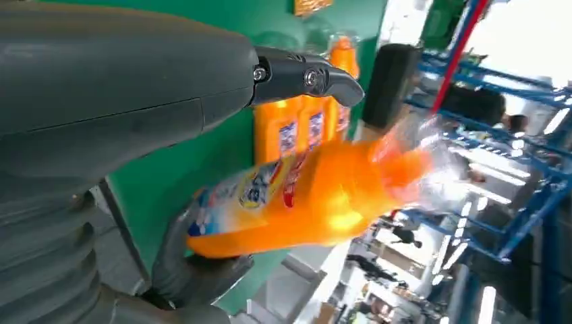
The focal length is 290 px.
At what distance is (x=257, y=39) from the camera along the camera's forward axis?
41.1cm

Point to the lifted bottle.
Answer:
(317, 198)
